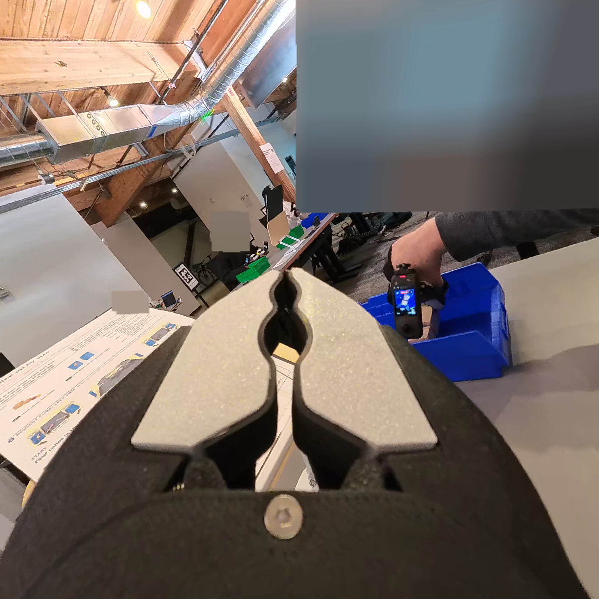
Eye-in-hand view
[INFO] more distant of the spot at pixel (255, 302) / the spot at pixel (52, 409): spot at pixel (52, 409)
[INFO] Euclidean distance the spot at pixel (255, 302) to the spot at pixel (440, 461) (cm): 6.6
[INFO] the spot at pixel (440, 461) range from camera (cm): 6.2
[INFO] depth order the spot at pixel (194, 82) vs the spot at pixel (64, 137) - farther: spot at pixel (194, 82)
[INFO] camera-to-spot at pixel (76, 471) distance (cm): 5.7
